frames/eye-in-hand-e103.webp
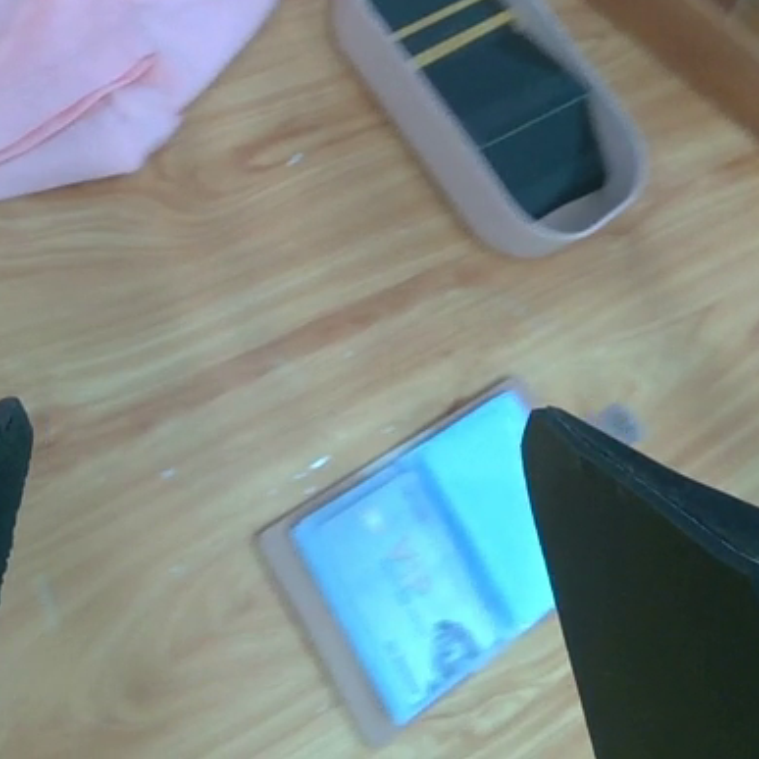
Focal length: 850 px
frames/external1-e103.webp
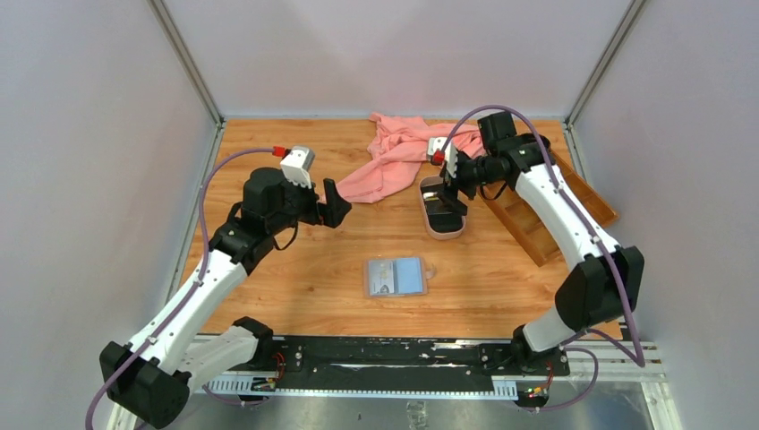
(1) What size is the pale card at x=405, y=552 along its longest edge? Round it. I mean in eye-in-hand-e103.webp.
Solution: close to 10cm
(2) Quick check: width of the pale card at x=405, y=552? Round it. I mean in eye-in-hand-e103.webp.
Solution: The pale card at x=405, y=552: about 7cm.
